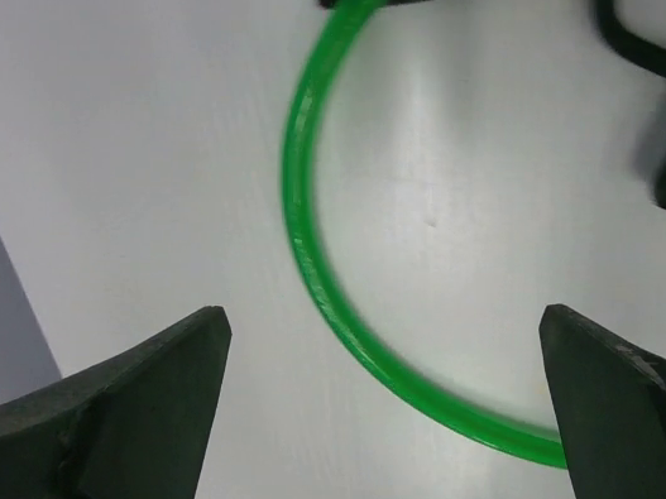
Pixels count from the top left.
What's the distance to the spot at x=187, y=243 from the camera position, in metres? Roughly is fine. About 0.28 metres.
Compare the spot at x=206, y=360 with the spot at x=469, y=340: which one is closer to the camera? The spot at x=206, y=360.
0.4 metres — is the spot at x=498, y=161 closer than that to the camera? Yes.
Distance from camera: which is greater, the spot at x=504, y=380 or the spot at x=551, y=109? The spot at x=504, y=380.
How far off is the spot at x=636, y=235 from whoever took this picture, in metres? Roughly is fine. About 0.21 metres.
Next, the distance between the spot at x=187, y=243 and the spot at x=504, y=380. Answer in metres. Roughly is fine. About 0.17 metres.
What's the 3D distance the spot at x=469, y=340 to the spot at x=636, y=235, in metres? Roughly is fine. About 0.09 metres.
